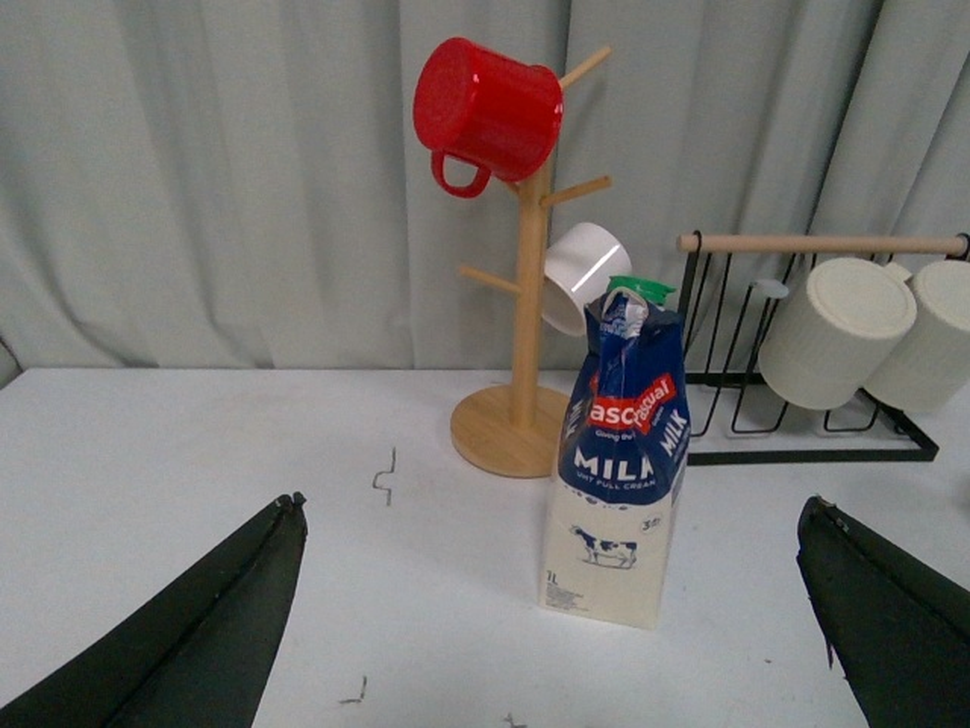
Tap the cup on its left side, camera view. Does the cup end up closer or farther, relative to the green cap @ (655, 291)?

closer

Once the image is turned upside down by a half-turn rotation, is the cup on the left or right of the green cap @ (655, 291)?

right

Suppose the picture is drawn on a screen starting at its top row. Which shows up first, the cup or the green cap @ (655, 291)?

the cup

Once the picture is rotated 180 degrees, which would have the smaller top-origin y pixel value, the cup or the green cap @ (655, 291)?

the green cap

